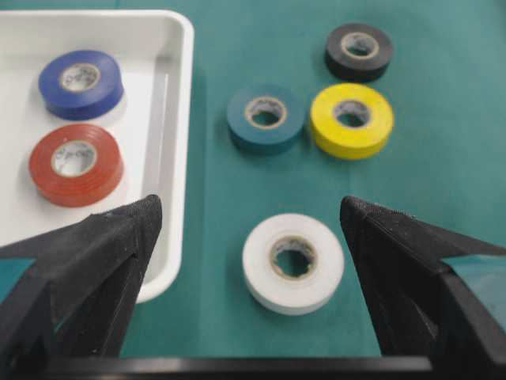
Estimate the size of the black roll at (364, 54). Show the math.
Real span ~ 6.4 cm
Edge pixels: (326, 45), (389, 60)
Span in pixels = sqrt((389 - 326)**2 + (60 - 45)**2) = 65 px
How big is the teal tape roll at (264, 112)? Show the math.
Real span ~ 6.9 cm
Edge pixels: (228, 119), (303, 119)
Span in pixels = 303 - 228 = 75 px
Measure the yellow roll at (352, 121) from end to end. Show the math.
Real span ~ 7.4 cm
Edge pixels: (311, 121), (393, 121)
Span in pixels = 393 - 311 = 82 px
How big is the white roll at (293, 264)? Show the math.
Real span ~ 8.0 cm
Edge pixels: (293, 214), (293, 314)
Span in pixels = 314 - 214 = 100 px
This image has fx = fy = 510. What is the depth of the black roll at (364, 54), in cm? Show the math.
Depth = focal length * real span / span in pixels = 510 * 6.4 / 65 = 50.2 cm
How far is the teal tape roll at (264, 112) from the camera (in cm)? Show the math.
Depth = focal length * real span / span in pixels = 510 * 6.9 / 75 = 46.9 cm
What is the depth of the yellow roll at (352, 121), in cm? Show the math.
Depth = focal length * real span / span in pixels = 510 * 7.4 / 82 = 46.0 cm
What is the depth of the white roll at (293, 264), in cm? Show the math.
Depth = focal length * real span / span in pixels = 510 * 8.0 / 100 = 40.8 cm
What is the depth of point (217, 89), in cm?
50.6
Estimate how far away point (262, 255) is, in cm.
39.0
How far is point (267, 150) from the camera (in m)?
0.46
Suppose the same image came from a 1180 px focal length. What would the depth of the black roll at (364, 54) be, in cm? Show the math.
Depth = focal length * real span / span in pixels = 1180 * 6.4 / 65 = 116.2 cm
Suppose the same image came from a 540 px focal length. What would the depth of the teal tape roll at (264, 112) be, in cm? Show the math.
Depth = focal length * real span / span in pixels = 540 * 6.9 / 75 = 49.7 cm
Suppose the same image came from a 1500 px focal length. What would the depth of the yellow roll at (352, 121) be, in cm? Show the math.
Depth = focal length * real span / span in pixels = 1500 * 7.4 / 82 = 135.4 cm
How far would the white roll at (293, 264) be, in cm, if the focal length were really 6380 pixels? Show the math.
Depth = focal length * real span / span in pixels = 6380 * 8.0 / 100 = 510.4 cm
